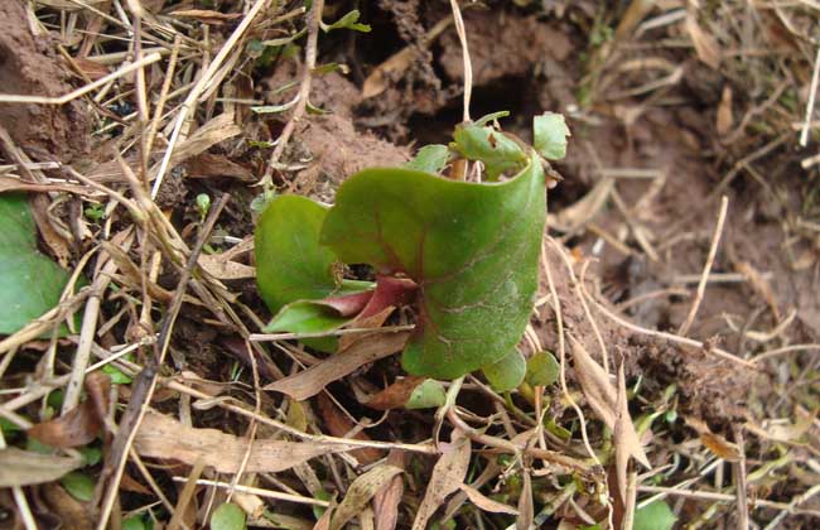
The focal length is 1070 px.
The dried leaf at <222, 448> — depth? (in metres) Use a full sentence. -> Relative to the camera, the dried leaf at <222, 448> sits at a depth of 0.215 m.
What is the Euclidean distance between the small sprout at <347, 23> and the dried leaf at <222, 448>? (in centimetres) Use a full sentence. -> Taking depth into account, the small sprout at <347, 23> and the dried leaf at <222, 448> are 10.5 cm apart.
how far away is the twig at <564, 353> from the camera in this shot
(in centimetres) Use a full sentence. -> The distance from the camera to the twig at <564, 353> is 25.1 cm.
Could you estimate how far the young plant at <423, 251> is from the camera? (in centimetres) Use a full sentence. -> The young plant at <423, 251> has a depth from the camera of 20.9 cm.
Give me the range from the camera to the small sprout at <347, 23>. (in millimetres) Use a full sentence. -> From the lens, the small sprout at <347, 23> is about 253 mm away.
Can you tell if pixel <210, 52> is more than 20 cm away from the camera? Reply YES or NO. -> YES
